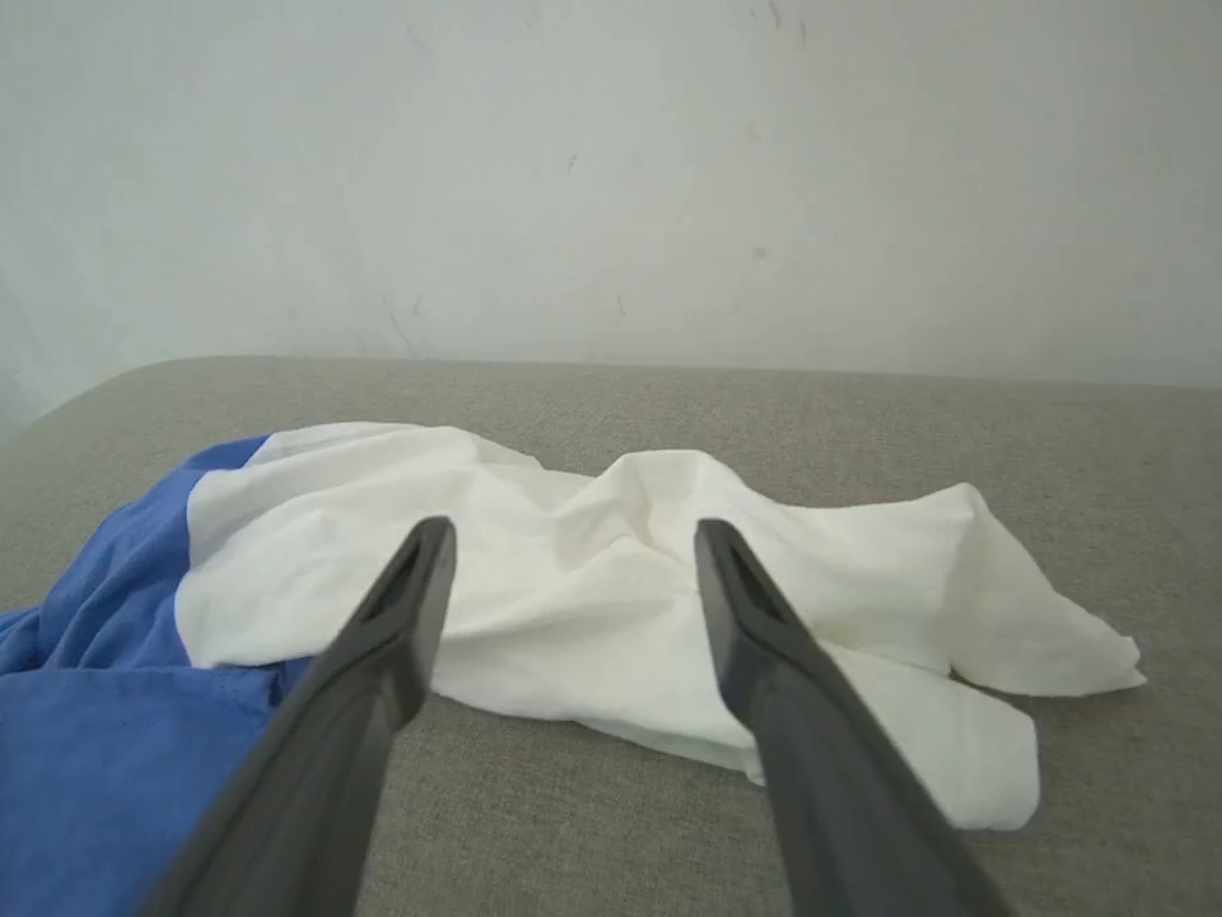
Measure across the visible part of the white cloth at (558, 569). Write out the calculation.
Physical span ≈ 35.8 cm
Endpoints: (192, 492), (1120, 688)
Span in pixels = √((1120 - 192)² + (688 - 492)²) = 948 px
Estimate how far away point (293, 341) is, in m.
0.765
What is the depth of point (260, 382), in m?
0.521
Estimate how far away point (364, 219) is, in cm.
61.9
